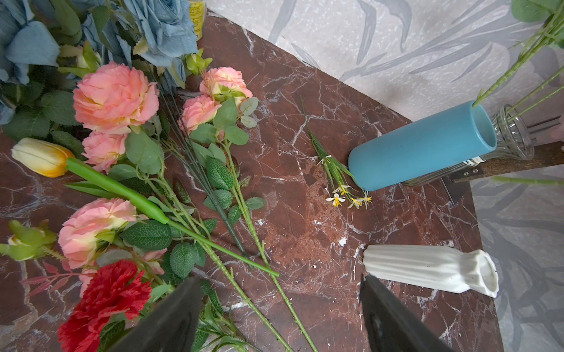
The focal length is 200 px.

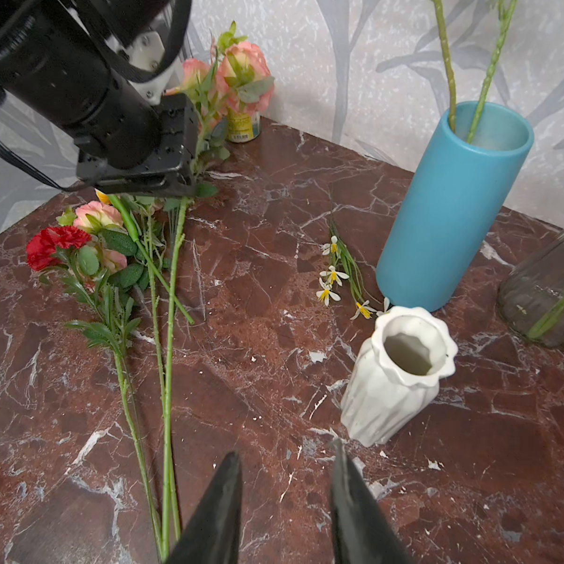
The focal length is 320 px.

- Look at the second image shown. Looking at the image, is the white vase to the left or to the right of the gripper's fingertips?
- Right.
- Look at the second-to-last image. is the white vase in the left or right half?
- Right.
